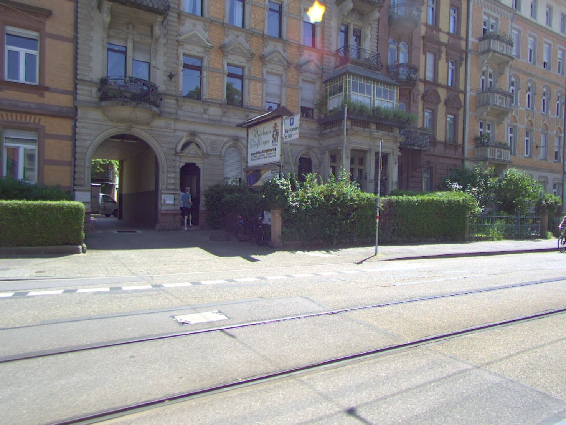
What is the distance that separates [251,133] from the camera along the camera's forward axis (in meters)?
14.8

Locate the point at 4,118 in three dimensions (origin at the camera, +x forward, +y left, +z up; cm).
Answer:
(1338, 1033, 333)

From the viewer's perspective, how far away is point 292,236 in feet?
43.5

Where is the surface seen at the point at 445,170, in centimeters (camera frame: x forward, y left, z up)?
(2371, -990, 244)

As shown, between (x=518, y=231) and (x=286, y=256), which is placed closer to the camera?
(x=286, y=256)

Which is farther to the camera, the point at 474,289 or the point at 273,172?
the point at 273,172

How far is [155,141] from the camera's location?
16338 mm

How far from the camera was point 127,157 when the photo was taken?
24751 mm

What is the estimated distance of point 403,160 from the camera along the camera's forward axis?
2514cm

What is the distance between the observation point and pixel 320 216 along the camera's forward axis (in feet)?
45.4

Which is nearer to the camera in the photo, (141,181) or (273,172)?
(273,172)

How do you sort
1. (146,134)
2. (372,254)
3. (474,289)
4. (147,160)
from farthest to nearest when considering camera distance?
(147,160) > (146,134) > (372,254) > (474,289)

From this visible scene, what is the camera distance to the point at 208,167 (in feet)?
58.4

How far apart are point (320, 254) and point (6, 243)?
8.27m

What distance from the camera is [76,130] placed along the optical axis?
47.8 ft

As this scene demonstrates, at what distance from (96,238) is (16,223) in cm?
299

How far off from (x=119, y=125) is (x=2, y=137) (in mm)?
4192

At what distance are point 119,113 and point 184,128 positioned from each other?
2.98 metres

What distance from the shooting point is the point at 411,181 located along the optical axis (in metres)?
25.4

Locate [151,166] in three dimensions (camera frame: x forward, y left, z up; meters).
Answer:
(18.94, 6.72, 2.26)

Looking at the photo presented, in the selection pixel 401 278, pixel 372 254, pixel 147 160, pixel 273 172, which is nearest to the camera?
pixel 401 278

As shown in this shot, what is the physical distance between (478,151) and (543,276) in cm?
2225

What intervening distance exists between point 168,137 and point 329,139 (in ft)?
28.0
